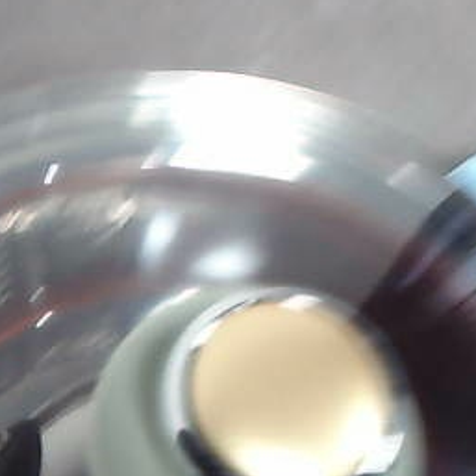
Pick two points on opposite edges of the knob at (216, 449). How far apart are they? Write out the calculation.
Real size ≈ 7.2 cm
Opposite edges: (87, 449), (423, 449)
Apparent size = 423 − 87 = 336 px
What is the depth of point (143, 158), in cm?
26.0
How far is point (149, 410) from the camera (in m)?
0.169
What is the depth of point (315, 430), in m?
0.155
